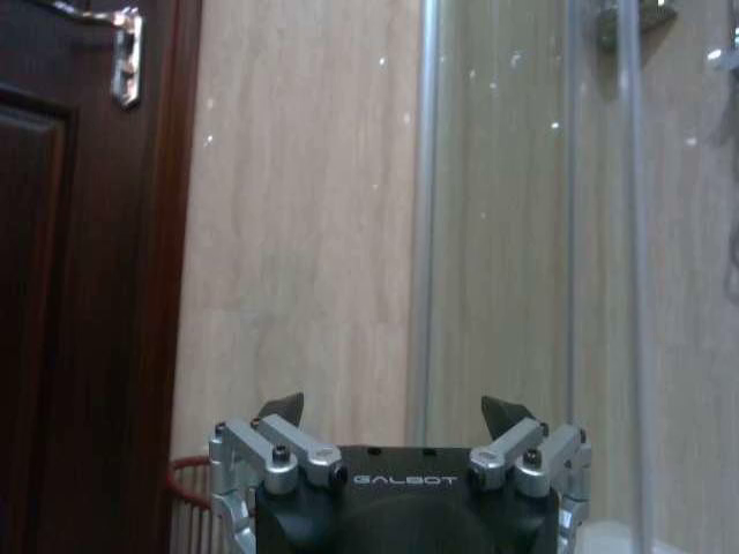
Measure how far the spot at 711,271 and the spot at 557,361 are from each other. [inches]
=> 35.5 in
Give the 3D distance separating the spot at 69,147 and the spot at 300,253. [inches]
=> 17.4 in
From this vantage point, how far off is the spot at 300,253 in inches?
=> 31.3 in
